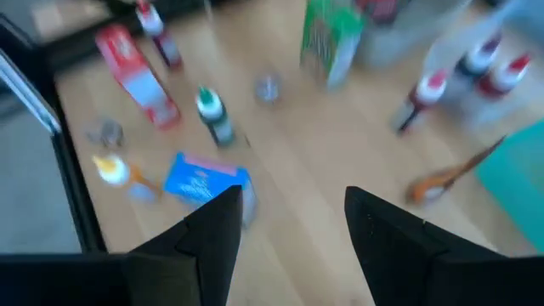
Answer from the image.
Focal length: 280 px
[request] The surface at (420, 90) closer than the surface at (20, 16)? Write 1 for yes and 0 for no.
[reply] 1
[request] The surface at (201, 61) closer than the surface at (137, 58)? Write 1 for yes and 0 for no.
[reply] 0
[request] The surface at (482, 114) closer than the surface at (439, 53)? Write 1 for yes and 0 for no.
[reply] 1
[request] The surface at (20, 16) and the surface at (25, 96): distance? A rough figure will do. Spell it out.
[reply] twenty-six centimetres
